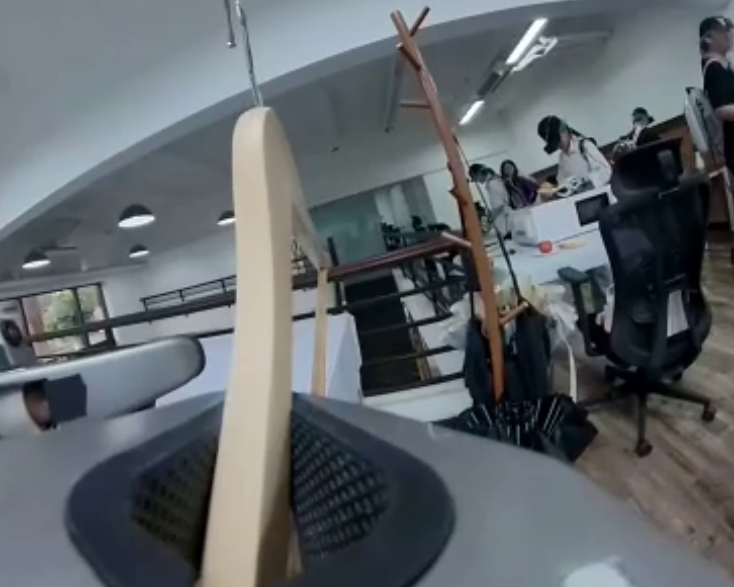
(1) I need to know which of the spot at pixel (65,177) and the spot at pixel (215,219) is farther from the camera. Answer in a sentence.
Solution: From the camera's viewpoint, the farther of the spot at pixel (65,177) and the spot at pixel (215,219) is the spot at pixel (215,219).
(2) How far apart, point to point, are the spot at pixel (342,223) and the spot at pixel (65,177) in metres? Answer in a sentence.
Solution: The vector from the spot at pixel (342,223) to the spot at pixel (65,177) has a length of 5.72m.
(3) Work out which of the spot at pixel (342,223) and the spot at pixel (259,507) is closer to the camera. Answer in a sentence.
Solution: Looking at the spot at pixel (342,223) and the spot at pixel (259,507), what sits nearer the lens is the spot at pixel (259,507).
